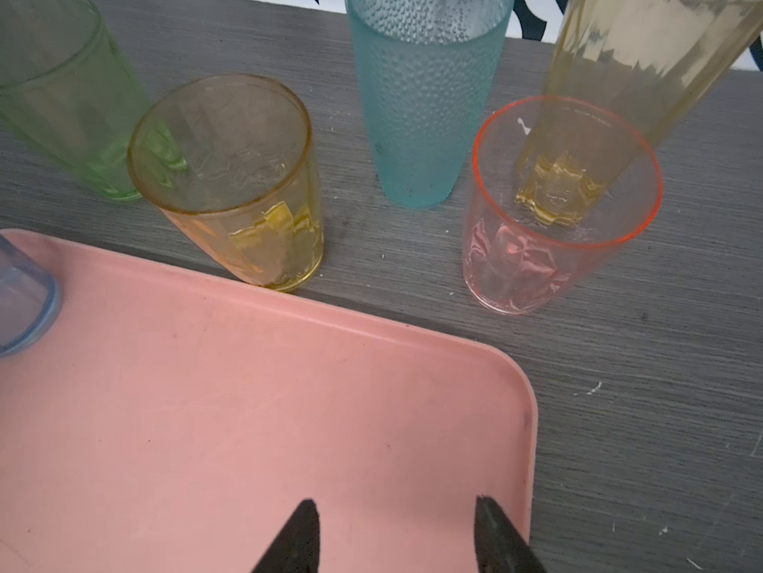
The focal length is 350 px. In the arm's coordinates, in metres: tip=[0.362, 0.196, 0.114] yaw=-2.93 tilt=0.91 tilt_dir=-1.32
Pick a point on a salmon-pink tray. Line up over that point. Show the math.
Salmon-pink tray: at (203, 398)
Spot straight below the gripper: (404, 502)
Error right in the picture ≈ -0.117 m
Error up in the picture ≈ 0.051 m
Picture right, in the arm's axes = (cos(yaw), sin(yaw)) = (cos(-2.93), sin(-2.93)) = (-0.978, -0.210)
Picture up, in the arm's axes = (-sin(yaw), cos(yaw)) = (0.210, -0.978)
Move = error right × picture right + error up × picture up = -0.117 × (-0.978, -0.210) + 0.051 × (0.210, -0.978) = (0.125, -0.025) m
Goal = tip + move = (0.362, 0.196) + (0.125, -0.025) = (0.487, 0.171) m
Length of the move = √(0.125² + (-0.025)²) = 0.127 m
Lined up before the move (within 0.02 m)? 0.127 ≥ 0.02, so no
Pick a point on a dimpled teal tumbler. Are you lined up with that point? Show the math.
Dimpled teal tumbler: at (428, 46)
Spot straight below the gripper: (404, 502)
Error right in the picture ≈ 0.015 m
Error up in the picture ≈ 0.169 m
Picture right, in the arm's axes = (cos(yaw), sin(yaw)) = (cos(-2.93), sin(-2.93)) = (-0.978, -0.210)
Picture up, in the arm's axes = (-sin(yaw), cos(yaw)) = (0.210, -0.978)
Move = error right × picture right + error up × picture up = 0.015 × (-0.978, -0.210) + 0.169 × (0.210, -0.978) = (0.021, -0.168) m
Goal = tip + move = (0.362, 0.196) + (0.021, -0.168) = (0.383, 0.028) m
Length of the move = √(0.021² + (-0.168)²) = 0.169 m
Lined up (within 0.02 m)? 0.169 ≥ 0.02, so no
